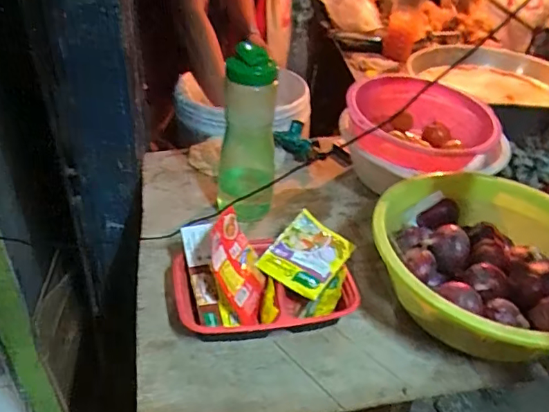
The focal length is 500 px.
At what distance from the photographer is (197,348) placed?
1.900 ft

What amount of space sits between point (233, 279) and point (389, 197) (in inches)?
9.12

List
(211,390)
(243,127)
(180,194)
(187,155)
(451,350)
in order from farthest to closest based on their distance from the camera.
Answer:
(187,155) → (180,194) → (243,127) → (451,350) → (211,390)

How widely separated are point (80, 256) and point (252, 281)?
0.56 meters

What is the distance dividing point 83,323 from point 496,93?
1173 mm

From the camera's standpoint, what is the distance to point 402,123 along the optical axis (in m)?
0.88

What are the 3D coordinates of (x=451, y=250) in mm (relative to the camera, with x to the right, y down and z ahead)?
(220, 55, 625)

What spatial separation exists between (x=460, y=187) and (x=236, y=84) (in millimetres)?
356

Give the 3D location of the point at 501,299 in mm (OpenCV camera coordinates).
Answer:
(252, 104, 559)

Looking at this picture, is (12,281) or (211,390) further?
(12,281)

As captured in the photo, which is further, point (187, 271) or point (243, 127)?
point (243, 127)

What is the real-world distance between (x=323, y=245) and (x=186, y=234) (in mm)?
180

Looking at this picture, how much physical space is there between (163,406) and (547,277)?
1.480 ft

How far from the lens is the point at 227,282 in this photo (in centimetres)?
57.9

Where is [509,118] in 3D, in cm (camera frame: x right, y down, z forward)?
(48.7, -18.1, 103.8)

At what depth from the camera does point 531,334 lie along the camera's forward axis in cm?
50.6

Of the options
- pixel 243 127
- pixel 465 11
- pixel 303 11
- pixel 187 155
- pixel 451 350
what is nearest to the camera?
pixel 451 350

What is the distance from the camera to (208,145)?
0.93 metres

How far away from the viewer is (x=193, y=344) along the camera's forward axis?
58.4 cm

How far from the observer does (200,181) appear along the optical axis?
0.86 m

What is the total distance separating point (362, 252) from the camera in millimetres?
725

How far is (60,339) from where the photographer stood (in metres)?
1.20

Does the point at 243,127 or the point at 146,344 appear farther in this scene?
the point at 243,127
